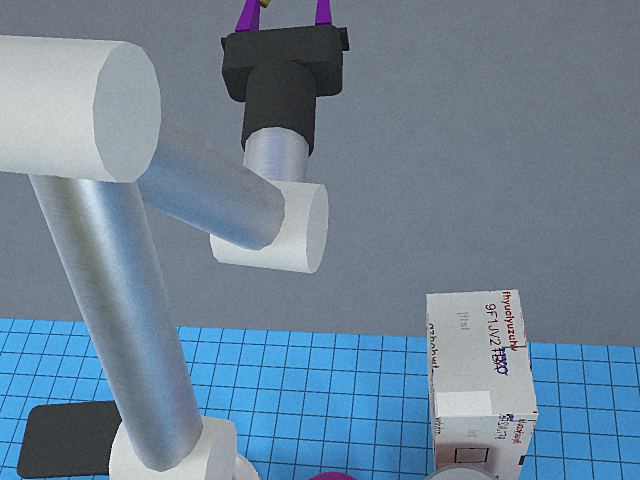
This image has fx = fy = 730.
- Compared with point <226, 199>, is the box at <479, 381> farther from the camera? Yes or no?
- yes
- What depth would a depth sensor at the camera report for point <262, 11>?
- 88.2 inches
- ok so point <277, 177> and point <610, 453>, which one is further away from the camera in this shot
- point <610, 453>
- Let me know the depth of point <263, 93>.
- 22.1 inches
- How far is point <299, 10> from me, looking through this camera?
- 87.4 inches
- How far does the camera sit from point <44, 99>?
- 12.2 inches
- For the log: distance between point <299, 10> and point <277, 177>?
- 71.7 inches
